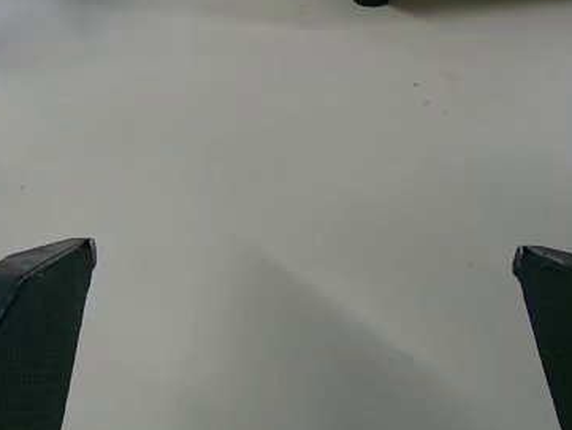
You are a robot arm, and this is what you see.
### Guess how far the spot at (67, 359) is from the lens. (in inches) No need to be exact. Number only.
3

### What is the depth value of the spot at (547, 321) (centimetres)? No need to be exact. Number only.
9

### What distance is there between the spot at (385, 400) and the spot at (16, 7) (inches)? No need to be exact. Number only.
10

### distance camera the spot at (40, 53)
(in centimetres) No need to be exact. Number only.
25

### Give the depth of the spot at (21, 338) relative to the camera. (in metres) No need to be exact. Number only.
0.07

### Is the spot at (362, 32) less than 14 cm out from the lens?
No

